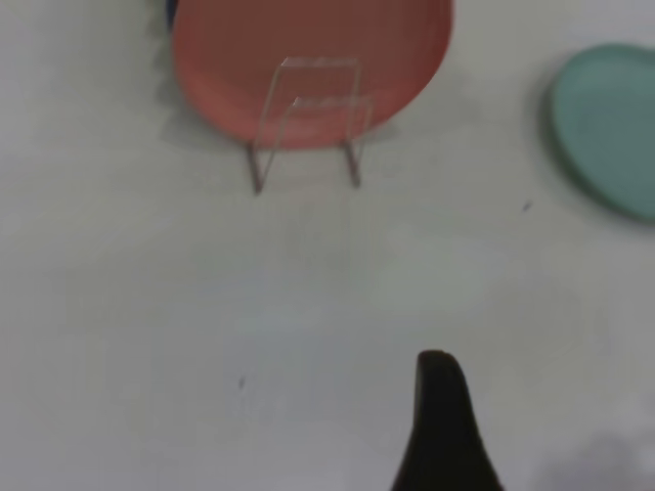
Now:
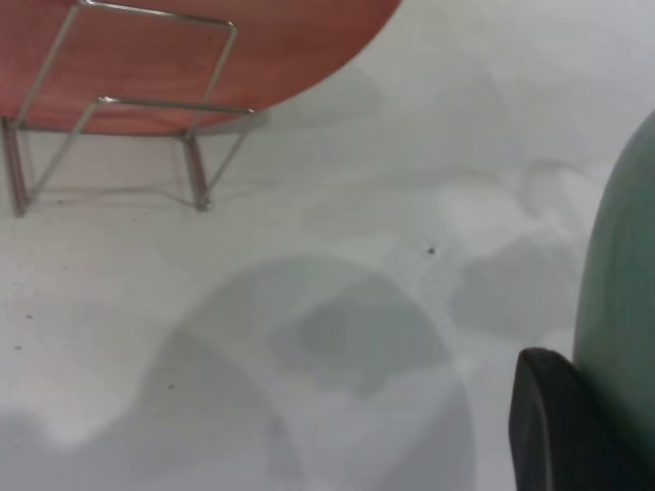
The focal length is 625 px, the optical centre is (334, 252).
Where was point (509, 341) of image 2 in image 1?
[600, 266]
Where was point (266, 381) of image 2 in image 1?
[404, 284]
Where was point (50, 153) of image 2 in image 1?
[270, 162]
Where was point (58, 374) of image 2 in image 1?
[281, 274]
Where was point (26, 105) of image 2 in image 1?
[257, 134]
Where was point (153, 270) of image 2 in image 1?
[329, 220]
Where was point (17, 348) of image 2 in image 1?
[259, 259]
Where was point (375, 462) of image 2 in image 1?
[486, 339]
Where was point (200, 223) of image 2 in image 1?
[356, 194]
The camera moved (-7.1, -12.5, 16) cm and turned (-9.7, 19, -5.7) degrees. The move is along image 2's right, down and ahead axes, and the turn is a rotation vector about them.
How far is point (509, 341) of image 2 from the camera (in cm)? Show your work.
Match in image 1: (600, 266)
Lens distortion: small
Without the rotation = (600, 266) rotated by (9.7, -19, 5.7) degrees = (382, 177)
Disparity in y = 177 - 341 = -164 px
Pixels from centre = 177 - 252 = -75 px
Depth = (focal length × move down - pixels from centre × move ahead) / disparity = (625 × (-12.5) - (-75) × 16) / (-164) = (-7812.5 - (-1200)) / (-164) = -6612.5 / (-164) = 40.3 cm
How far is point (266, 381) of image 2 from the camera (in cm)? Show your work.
Match in image 1: (404, 284)
Lens distortion: small
Without the rotation = (404, 284) rotated by (9.7, -19, 5.7) degrees = (196, 173)
Disparity in y = 173 - 381 = -208 px
Pixels from centre = 173 - 252 = -79 px
Depth = (focal length × move down - pixels from centre × move ahead) / disparity = (625 × (-12.5) - (-79) × 16) / (-208) = (-7812.5 - (-1264)) / (-208) = -6548.5 / (-208) = 31.5 cm
